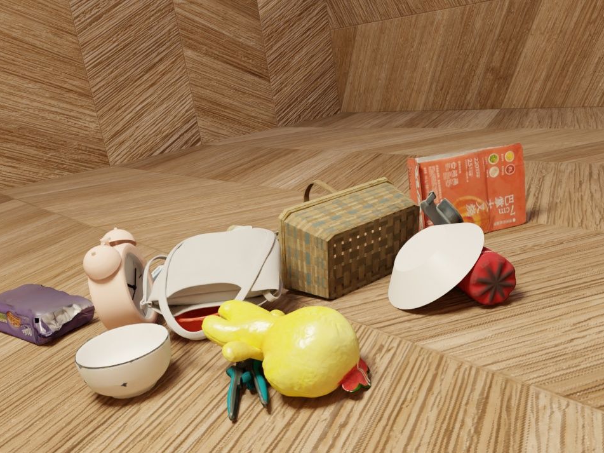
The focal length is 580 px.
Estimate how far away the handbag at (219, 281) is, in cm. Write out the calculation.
Opposite edges: (143, 306), (276, 233)
Physical size ≈ 21.6 cm
Apparent size = sqrt((276 - 143)^2 + (306 - 233)^2) = 152 px
Distance = focal length * physical size / apparent size = 580 * 21.6 / 152 = 82.4 cm
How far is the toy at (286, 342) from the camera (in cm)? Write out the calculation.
Opposite edges: (203, 332), (359, 343)
Physical size ≈ 18.6 cm
Apparent size = sqrt((359 - 203)^2 + (343 - 332)^2) = 156 px
Distance = focal length * physical size / apparent size = 580 * 18.6 / 156 = 69.2 cm
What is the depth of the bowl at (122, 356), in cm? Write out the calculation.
Opposite edges: (74, 359), (170, 359)
Physical size ≈ 12.1 cm
Apparent size = 170 - 74 = 96 px
Distance = focal length * physical size / apparent size = 580 * 12.1 / 96 = 73.1 cm
